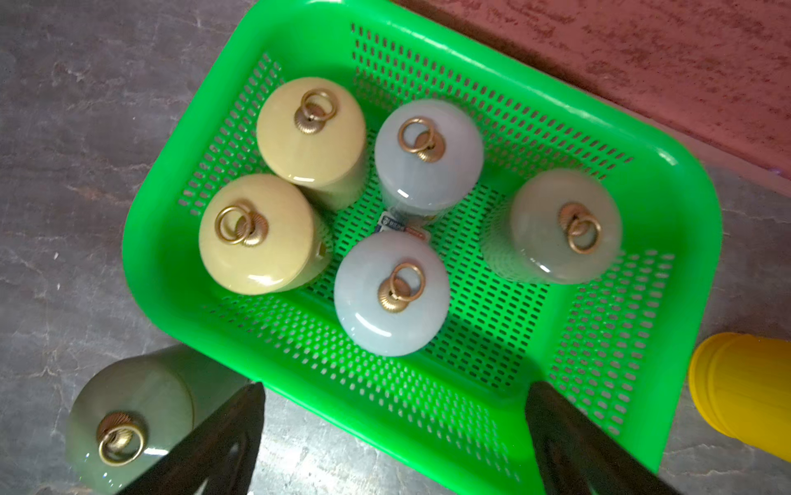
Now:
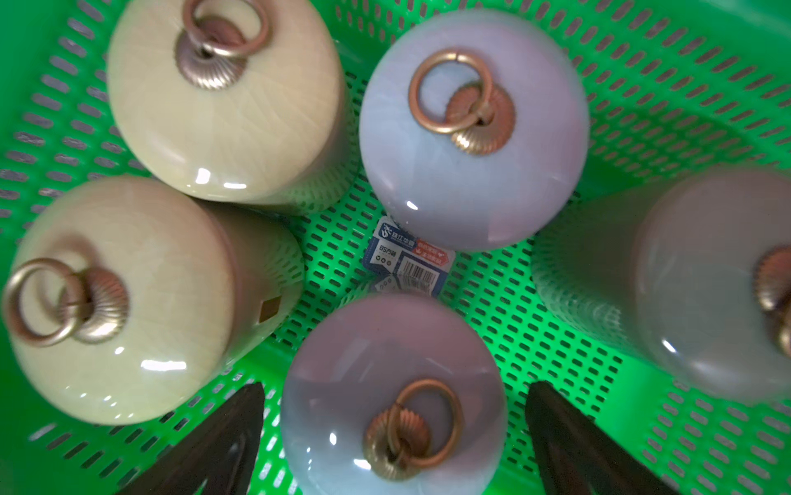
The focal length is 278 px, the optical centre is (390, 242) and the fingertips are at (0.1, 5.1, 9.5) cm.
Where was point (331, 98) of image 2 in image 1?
[361, 139]
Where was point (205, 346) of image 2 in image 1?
[301, 252]
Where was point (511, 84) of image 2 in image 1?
[443, 131]
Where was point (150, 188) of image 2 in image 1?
[275, 178]
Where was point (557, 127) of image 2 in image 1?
[465, 150]
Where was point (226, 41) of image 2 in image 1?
[317, 114]
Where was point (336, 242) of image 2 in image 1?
[354, 228]
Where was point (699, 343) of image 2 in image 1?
[542, 254]
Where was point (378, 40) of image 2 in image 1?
[387, 111]
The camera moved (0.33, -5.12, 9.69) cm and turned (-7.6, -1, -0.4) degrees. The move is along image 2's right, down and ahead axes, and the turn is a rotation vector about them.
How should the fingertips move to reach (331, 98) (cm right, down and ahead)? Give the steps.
Same point in image 1: (361, 139)
Lens distortion: small
Corrected for the turn = (361, 139) rotated by (7.6, 1, 0.4) degrees = (365, 95)
Parallax in x = 365 - 331 = 34 px
Pixels from centre = 365 - 390 = -25 px
Depth = (focal length · move right - pixels from centre · move ahead) / parallax = (278 · 0.33 - (-25) · 9.69) / 34 = (91.74 - (-242.25)) / 34 = 333.99 / 34 = 9.8 cm
Right of the camera ≈ -2.1 cm
Down from the camera ≈ -4.7 cm
From the fingertips = (right, down, depth) - fingertips = (-2.1, -4.7, 9.8) - (0.1, 5.1, 9.5) = (-2.2, -9.8, 0.3) cm
Between the fingers? no
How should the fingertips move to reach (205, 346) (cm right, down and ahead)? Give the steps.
Same point in image 1: (301, 252)
Lens distortion: small
Corrected for the turn = (301, 252) rotated by (7.6, 1, 0.4) degrees = (306, 214)
Parallax in y = 214 - 346 = -132 px
Pixels from centre = 214 - 242 = -28 px
Depth = (focal length · move down - pixels from centre · move ahead) / parallax = (278 · (-5.12) - (-28) · 9.69) / (-132) = (-1423.36 - (-271.32)) / (-132) = -1152.04 / (-132) = 8.7 cm
Right of the camera ≈ -5.8 cm
Down from the camera ≈ 3.1 cm
From the fingertips = (right, down, depth) - fingertips = (-5.8, 3.1, 8.7) - (0.1, 5.1, 9.5) = (-5.9, -2.0, -0.8) cm
Between the fingers? no
